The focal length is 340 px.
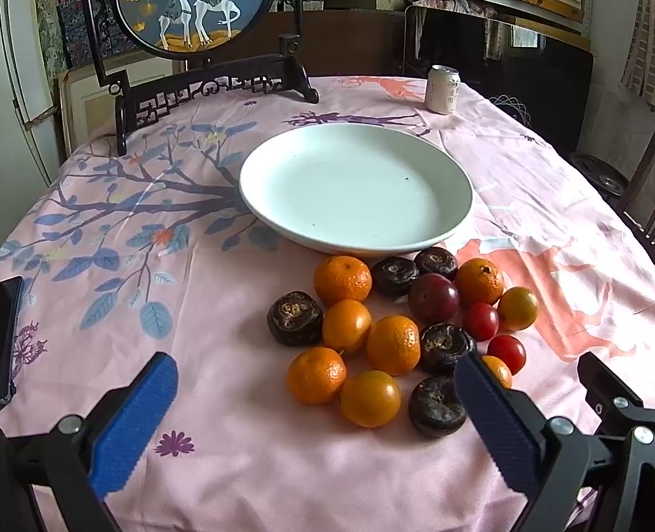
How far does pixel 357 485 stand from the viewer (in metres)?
0.166

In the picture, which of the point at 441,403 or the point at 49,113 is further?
the point at 49,113

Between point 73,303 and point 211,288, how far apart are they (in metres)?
0.148

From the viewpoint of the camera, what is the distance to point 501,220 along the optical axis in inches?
14.06

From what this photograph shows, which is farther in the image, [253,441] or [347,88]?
[347,88]

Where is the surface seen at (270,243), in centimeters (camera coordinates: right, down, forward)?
(-5.4, -2.2, 32.0)

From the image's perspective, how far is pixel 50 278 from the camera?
27.9 cm

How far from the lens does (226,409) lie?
207mm

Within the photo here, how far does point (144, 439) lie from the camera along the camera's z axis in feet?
0.260

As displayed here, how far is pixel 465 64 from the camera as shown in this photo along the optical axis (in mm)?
1092

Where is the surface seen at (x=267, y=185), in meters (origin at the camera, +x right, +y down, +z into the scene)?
(-0.067, -0.090, 0.368)

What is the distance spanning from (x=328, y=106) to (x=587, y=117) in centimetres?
146.1

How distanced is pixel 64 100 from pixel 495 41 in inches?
72.74

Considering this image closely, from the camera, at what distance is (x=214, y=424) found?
0.648 feet

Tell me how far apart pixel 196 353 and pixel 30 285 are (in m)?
0.238

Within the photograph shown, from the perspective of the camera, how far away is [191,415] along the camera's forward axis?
201 millimetres

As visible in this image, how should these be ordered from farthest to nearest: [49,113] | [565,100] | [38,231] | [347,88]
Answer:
[565,100] > [49,113] > [347,88] > [38,231]

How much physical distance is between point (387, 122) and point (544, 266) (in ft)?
1.154

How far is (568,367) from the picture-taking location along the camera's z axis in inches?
8.72

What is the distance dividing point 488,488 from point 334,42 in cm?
136.2

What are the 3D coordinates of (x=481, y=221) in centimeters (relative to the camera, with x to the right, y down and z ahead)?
(17.5, -4.9, 35.4)

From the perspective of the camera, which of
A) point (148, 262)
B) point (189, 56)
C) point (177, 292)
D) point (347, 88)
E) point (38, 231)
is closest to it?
point (177, 292)
